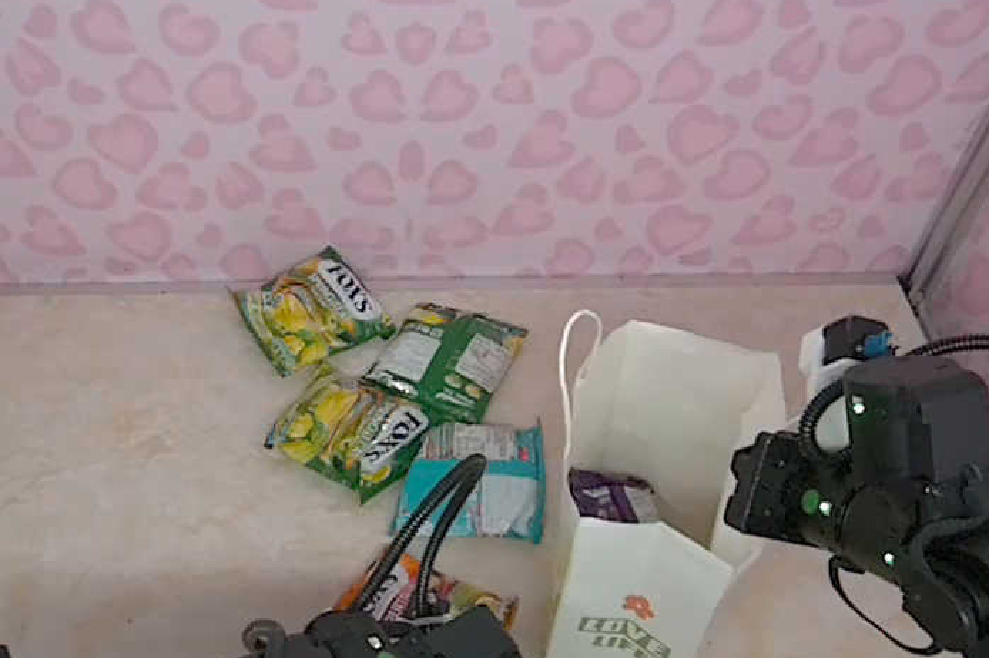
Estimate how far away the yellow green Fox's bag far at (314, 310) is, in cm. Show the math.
Actual span ≈ 14.2 cm
Endpoints: (255, 337), (372, 284)
Span in the image = √((372 - 255)² + (337 - 284)²) = 128 px
Focal length ≈ 1070 px
Distance from the camera = focal length × actual span / span in the image = 1070 × 14.2 / 128 = 118.7 cm
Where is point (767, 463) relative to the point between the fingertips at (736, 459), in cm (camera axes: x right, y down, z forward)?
-1.9, -0.6, -10.7
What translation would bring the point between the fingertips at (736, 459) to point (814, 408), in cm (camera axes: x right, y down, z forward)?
0.0, -4.1, -13.2
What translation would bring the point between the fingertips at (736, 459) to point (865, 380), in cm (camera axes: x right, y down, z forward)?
-0.3, -5.7, -20.3
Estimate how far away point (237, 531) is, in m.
1.02
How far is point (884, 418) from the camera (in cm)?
56.1
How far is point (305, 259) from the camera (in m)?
1.22
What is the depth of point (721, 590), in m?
0.71
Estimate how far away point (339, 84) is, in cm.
106.9
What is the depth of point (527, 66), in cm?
105.8
